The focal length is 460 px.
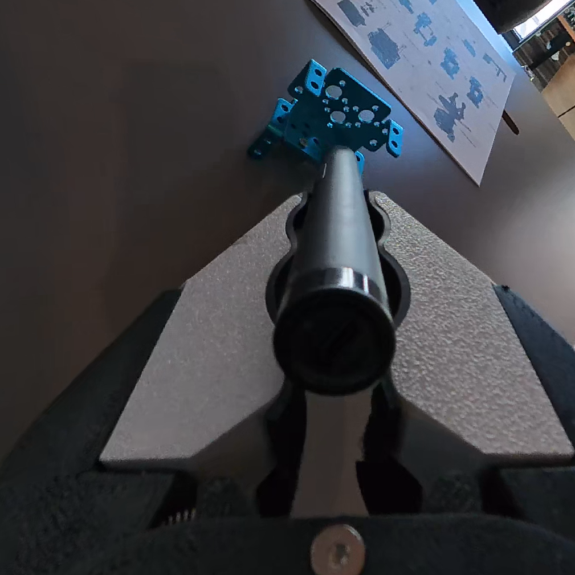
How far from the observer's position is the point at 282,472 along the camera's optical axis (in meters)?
0.191

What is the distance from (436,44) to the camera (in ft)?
1.406

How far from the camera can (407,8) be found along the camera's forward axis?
0.419 m

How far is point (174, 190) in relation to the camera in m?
0.210

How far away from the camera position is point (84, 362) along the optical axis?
16.9cm

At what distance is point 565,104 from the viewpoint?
2.738m

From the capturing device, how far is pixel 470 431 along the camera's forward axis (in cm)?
6.7

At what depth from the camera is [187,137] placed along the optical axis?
0.223 meters

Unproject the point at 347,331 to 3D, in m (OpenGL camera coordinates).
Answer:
(0.009, -0.006, -0.067)

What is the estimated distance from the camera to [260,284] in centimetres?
9.8

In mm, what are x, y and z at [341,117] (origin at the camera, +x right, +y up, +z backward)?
(30, 92, -234)

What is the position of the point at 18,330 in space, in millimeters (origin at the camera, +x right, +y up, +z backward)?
(-84, -12, -162)
